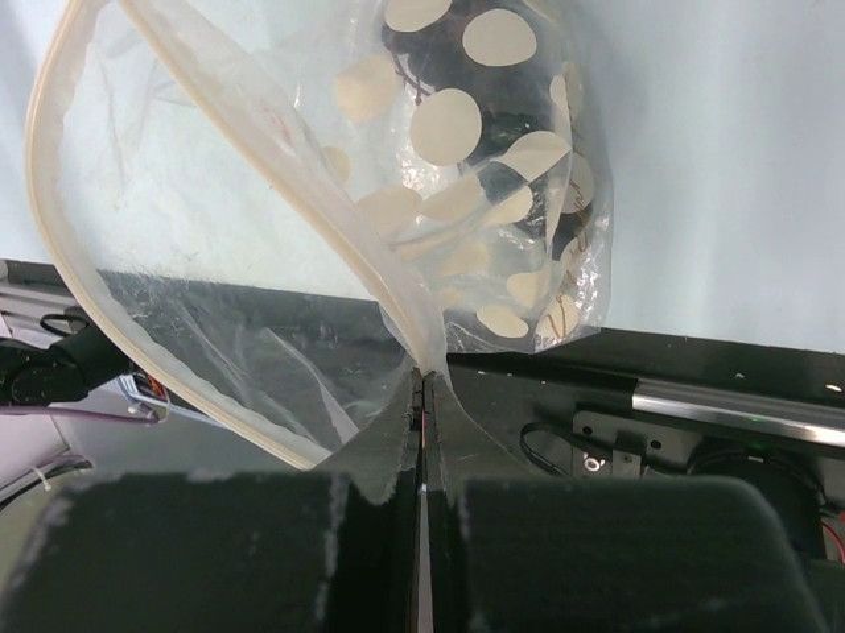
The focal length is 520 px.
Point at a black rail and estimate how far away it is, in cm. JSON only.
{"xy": [687, 396], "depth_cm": 29.8}
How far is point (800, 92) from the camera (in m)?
0.222
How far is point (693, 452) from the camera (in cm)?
29.2
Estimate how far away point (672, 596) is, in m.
0.028
